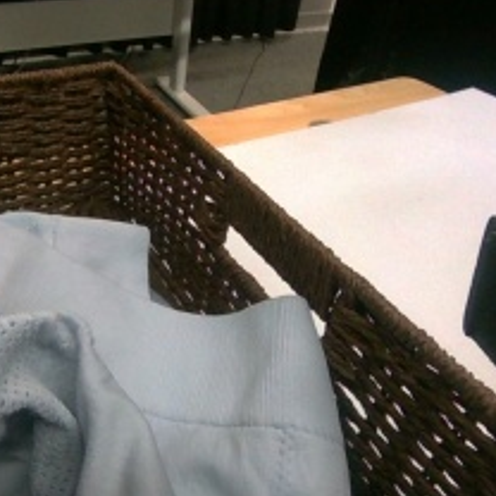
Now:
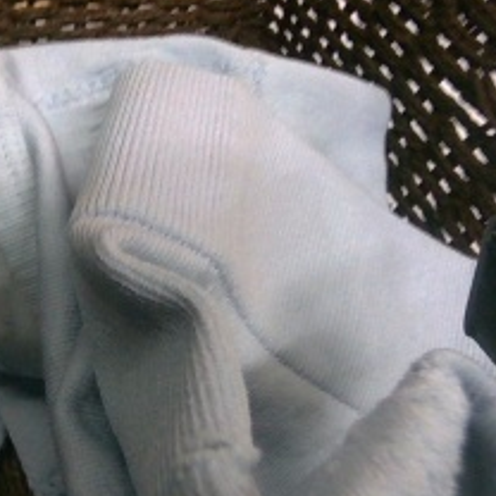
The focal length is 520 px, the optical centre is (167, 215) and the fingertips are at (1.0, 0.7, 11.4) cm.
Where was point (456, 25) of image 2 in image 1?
[184, 186]
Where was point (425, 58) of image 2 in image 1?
[179, 206]
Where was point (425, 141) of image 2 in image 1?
[191, 255]
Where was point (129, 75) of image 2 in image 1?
out of view
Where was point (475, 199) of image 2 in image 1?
[217, 285]
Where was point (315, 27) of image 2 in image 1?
[134, 195]
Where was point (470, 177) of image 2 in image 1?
[212, 272]
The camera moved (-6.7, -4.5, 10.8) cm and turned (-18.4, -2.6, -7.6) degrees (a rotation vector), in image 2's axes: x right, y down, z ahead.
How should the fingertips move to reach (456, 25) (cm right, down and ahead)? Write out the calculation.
Match in image 1: (184, 186)
Lens distortion: small
Corrected for the turn = (184, 186) rotated by (18.4, 2.6, 7.6) degrees = (226, 14)
Parallax in x = 226 - 456 = -230 px
Pixels from centre = 226 - 167 = 59 px
Depth = (focal length * move right - pixels from centre * move ahead) / parallax = (520 * (-6.7) - 59 * 10.8) / (-230) = (-3484 - 637.2) / (-230) = -4121.2 / (-230) = 17.9 cm
Right of the camera: about 10.1 cm
Down from the camera: about -6.6 cm
Offset = (right, down, depth) - fingertips = (10.1, -6.6, 17.9) - (1.0, 0.7, 11.4) = (9.1, -7.3, 6.5) cm
Is that point where the fingertips would close? no
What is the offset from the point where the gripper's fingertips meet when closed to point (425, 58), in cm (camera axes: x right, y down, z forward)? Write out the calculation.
Match in image 1: (179, 206)
Lens distortion: small
Corrected for the turn = (179, 206) rotated by (18.4, 2.6, 7.6) degrees = (217, 36)
Parallax in x = 217 - 425 = -208 px
Pixels from centre = 217 - 167 = 50 px
Depth = (focal length * move right - pixels from centre * move ahead) / parallax = (520 * (-6.7) - 50 * 10.8) / (-208) = (-3484 - 540) / (-208) = -4024 / (-208) = 19.3 cm
Right of the camera = (x - centre x) * depth / focal length = (425 - 167) * 19.3 / 520 = 9.6 cm
Down from the camera = (y - centre y) * depth / focal length = (58 - 215) * 19.3 / 520 = -5.8 cm
Offset = (right, down, depth) - fingertips = (9.6, -5.8, 19.3) - (1.0, 0.7, 11.4) = (8.6, -6.5, 7.9) cm
Is that point where the fingertips would close? no
